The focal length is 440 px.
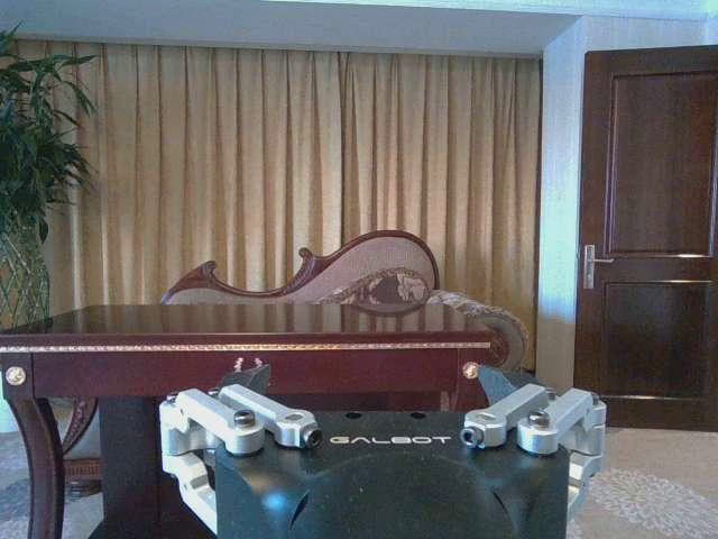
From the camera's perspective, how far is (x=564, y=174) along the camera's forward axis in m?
2.576

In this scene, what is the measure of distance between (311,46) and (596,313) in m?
2.453

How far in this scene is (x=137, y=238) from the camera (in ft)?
10.139

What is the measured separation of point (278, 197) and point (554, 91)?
6.317ft

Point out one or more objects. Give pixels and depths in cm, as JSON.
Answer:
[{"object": "table", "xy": [247, 337], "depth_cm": 104.4}]

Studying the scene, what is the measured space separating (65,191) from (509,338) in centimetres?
301.4

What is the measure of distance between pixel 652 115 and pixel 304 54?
2194mm

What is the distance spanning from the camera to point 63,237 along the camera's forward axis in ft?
9.971

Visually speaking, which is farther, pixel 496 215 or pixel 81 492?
pixel 496 215

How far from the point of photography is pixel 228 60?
3052 millimetres

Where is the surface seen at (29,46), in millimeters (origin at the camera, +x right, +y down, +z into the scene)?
(-2185, -1515, 2939)

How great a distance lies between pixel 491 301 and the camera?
330.3 cm

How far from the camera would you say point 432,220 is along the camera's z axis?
3261mm

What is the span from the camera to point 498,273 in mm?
3343

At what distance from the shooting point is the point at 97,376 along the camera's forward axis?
40.59 inches

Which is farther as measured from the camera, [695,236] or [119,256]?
[119,256]

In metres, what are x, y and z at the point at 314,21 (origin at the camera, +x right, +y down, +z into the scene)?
(-0.229, -1.458, 2.551)

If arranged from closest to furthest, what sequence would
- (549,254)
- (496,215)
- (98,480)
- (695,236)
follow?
1. (98,480)
2. (695,236)
3. (549,254)
4. (496,215)
